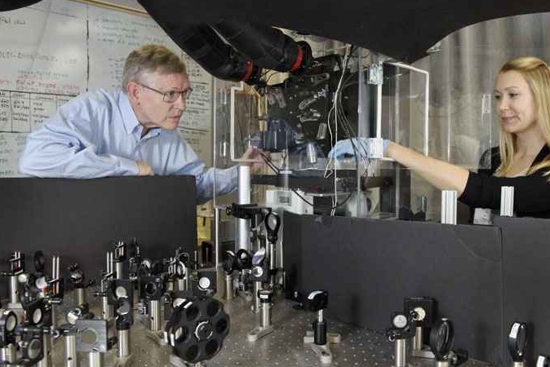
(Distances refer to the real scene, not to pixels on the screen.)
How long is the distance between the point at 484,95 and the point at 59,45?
224cm

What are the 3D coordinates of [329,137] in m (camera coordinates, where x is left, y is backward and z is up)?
(-0.18, -1.51, 0.16)

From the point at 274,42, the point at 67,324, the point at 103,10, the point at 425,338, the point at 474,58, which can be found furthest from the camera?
the point at 103,10

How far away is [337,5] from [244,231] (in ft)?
3.00

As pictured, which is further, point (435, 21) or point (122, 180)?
point (122, 180)

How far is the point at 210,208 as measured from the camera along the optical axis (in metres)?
2.87

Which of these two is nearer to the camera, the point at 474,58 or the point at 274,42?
the point at 274,42

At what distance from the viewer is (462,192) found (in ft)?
4.58

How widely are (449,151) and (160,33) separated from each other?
2100 mm

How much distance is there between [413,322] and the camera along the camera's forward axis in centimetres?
98

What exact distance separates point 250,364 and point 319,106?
879 millimetres

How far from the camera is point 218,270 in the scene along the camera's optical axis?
1881mm

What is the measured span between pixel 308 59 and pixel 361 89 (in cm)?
23

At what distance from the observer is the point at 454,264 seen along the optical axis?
107 centimetres

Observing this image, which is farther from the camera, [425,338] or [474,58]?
[474,58]

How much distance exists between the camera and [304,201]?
5.03 ft

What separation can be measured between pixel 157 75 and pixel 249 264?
1136 mm

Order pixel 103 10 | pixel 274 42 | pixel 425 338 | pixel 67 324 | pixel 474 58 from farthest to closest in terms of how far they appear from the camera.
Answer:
pixel 103 10 > pixel 474 58 > pixel 274 42 > pixel 425 338 > pixel 67 324

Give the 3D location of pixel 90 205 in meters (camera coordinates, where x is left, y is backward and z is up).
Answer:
(0.69, -1.66, -0.08)

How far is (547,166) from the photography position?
141cm

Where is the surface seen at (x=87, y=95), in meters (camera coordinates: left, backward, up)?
(0.86, -2.05, 0.40)

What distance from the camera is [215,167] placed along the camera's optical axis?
6.27 feet

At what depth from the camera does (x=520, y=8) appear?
111cm
